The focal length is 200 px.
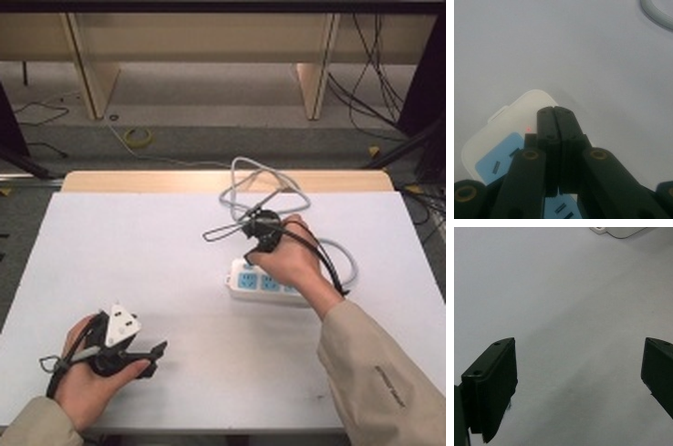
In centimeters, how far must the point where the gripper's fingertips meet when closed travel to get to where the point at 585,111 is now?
5.3

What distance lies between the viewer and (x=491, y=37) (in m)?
0.164

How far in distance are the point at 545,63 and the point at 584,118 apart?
0.055 meters

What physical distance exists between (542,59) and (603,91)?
0.182 ft

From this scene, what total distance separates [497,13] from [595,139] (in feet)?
0.448

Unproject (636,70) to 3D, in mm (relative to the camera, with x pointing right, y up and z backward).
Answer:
(58, 31, -170)

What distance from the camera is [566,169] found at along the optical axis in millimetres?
81

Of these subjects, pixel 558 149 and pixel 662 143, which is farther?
pixel 662 143

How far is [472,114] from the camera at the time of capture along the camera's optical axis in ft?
0.492

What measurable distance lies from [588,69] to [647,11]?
73mm

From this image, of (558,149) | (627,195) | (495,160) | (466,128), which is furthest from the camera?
(466,128)

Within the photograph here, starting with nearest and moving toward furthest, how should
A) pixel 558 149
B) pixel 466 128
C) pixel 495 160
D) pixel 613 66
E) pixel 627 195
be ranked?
pixel 627 195
pixel 558 149
pixel 495 160
pixel 466 128
pixel 613 66

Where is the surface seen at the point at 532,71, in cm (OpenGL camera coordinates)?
(-2.5, 3.1, -16.2)

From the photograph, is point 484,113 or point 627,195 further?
point 484,113

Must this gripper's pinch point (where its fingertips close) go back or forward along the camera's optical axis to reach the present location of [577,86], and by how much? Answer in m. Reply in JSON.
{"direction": "forward", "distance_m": 0.050}

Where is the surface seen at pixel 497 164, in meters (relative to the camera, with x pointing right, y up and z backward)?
(-0.041, -0.034, -0.117)

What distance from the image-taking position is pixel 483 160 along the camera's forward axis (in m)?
0.117

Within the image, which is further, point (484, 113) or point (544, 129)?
point (484, 113)

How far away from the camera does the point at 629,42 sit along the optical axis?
174 millimetres

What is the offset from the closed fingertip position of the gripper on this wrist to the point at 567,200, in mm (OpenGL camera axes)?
(9, -47, -5)

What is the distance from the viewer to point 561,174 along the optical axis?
82mm

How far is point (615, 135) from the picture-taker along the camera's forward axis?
0.158m

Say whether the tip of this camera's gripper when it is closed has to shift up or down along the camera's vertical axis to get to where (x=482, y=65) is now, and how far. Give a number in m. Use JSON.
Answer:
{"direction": "up", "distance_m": 0.044}

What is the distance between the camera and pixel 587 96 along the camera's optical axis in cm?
16.2

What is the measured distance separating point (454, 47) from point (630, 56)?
149 millimetres

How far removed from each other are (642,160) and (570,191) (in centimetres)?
9.2

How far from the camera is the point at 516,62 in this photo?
0.530 ft
